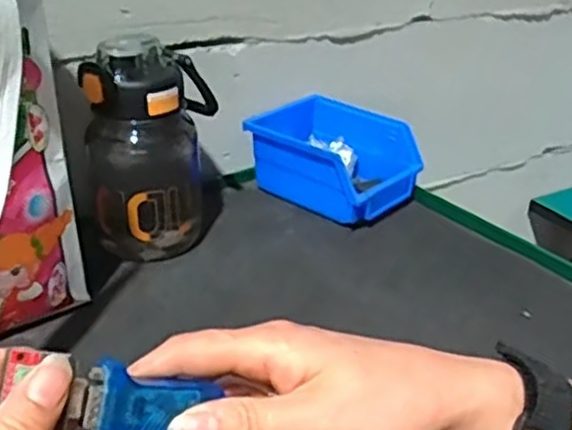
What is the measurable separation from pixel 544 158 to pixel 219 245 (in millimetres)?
545

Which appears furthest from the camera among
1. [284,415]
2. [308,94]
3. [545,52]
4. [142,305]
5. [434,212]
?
[545,52]

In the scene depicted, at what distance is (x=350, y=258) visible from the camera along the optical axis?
591mm

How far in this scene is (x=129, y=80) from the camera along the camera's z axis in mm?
534

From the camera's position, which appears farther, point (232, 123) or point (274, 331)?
point (232, 123)

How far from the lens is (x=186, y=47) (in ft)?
2.157

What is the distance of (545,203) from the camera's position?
0.952m

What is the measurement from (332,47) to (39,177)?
0.372 meters

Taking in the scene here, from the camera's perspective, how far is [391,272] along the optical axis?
573mm

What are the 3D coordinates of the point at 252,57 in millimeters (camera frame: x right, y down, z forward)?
(-32, -152, 691)

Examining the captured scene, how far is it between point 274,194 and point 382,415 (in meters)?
0.419

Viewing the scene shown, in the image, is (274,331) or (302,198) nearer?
(274,331)

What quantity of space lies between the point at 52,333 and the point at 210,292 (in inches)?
4.61

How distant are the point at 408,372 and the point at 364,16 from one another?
1.697 feet

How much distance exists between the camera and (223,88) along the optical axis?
2.250 ft

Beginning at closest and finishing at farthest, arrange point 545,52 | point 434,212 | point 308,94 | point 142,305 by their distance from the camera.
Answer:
point 142,305 < point 434,212 < point 308,94 < point 545,52

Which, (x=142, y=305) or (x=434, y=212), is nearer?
(x=142, y=305)

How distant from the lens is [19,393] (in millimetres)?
262

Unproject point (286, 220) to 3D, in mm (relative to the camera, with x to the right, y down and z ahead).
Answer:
(1, 5, 659)

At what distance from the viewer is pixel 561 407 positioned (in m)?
0.305

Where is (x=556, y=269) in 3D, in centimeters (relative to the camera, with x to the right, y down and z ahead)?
(21.7, 4.4, 56.9)

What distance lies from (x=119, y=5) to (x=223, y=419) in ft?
1.407

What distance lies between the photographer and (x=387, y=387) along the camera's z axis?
29.3cm
